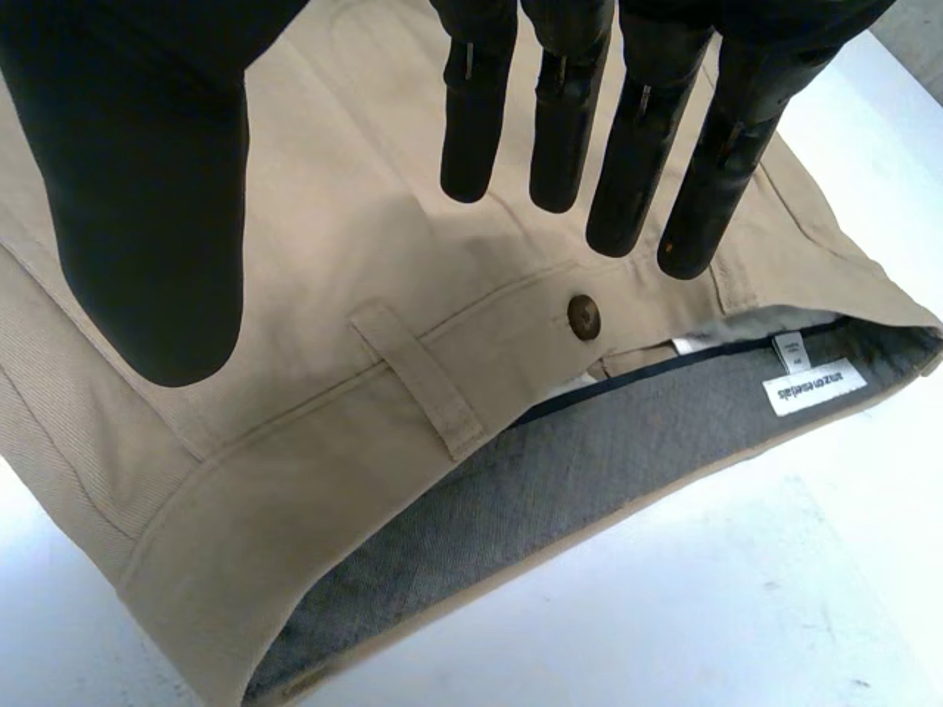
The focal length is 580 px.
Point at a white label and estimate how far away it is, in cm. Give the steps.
Location: (797, 391)
Edges: (809, 369), (821, 403)
Apparent span = sqrt((821 - 809)**2 + (403 - 369)**2) = 36 px
Physical span ~ 1.7 cm
Depth = focal length * physical span / apparent span = 580 * 1.7 / 36 = 27.4 cm
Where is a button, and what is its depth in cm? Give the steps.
Location: (584, 317)
Edges: (577, 297), (591, 339)
Apparent span = sqrt((591 - 577)**2 + (339 - 297)**2) = 44 px
Physical span ~ 1.7 cm
Depth = focal length * physical span / apparent span = 580 * 1.7 / 44 = 22.4 cm
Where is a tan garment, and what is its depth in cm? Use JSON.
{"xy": [407, 327], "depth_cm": 18.6}
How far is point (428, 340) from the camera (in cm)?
18.6
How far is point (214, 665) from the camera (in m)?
0.13
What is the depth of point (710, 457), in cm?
23.0
